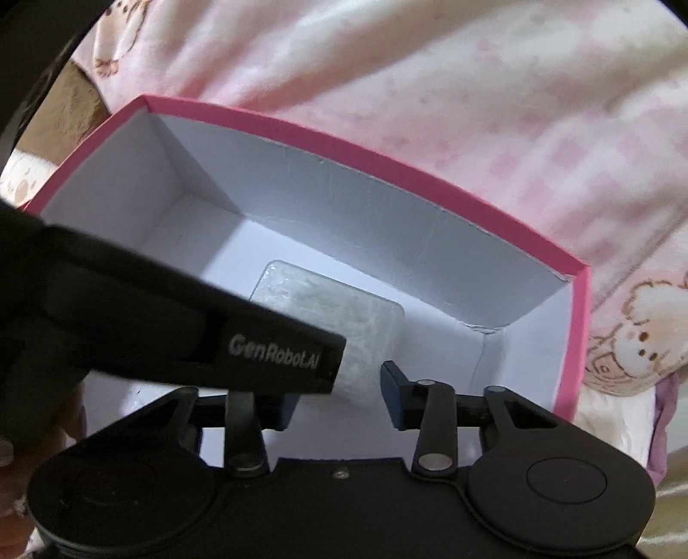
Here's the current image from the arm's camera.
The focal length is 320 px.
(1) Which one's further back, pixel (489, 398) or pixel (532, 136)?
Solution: pixel (532, 136)
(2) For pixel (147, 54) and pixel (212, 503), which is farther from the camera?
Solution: pixel (147, 54)
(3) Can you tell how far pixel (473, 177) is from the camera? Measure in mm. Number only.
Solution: 151
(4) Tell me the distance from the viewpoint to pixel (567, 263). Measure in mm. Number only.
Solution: 141
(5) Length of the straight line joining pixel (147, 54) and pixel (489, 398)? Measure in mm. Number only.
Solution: 280
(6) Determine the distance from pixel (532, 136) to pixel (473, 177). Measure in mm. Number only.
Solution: 41
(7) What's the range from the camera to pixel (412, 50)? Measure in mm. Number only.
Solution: 123
